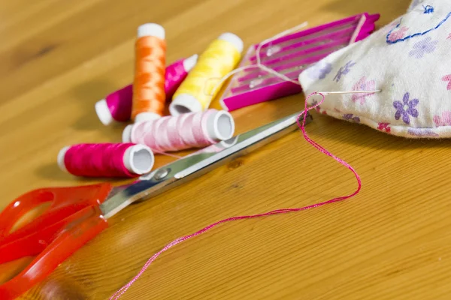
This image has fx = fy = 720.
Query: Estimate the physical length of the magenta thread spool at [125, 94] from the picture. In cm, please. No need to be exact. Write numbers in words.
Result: five centimetres
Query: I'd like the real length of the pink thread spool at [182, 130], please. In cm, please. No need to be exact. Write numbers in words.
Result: four centimetres
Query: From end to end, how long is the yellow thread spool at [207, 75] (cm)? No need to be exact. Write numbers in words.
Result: four centimetres
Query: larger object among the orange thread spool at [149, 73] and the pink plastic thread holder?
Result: the pink plastic thread holder
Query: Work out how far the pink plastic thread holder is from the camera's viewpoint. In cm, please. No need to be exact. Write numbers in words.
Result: twenty-eight centimetres
